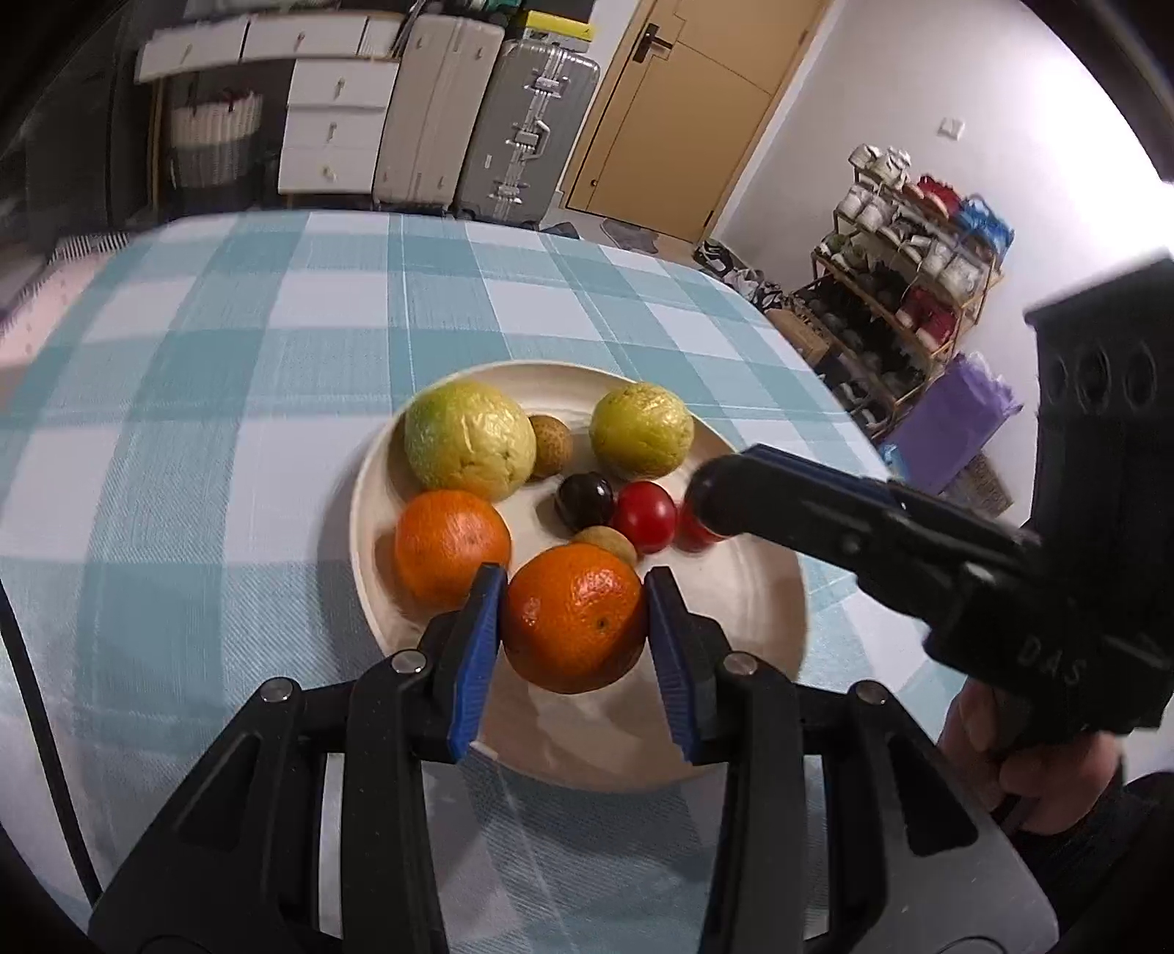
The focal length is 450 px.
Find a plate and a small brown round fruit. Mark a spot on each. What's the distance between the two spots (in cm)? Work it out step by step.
Plate: at (605, 740), depth ~ 15.2 cm
Small brown round fruit: at (552, 435), depth ~ 22.0 cm
Offset across the image ~ 12.3 cm
Depth offset = 22.0 - 15.2 = 6.8 cm
Distance = sqrt(offset across the image**2 + depth offset**2) = sqrt(12.3**2 + 6.8**2) = 14.1 cm
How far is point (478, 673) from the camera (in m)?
0.084
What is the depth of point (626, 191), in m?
2.207
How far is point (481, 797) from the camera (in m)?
0.130
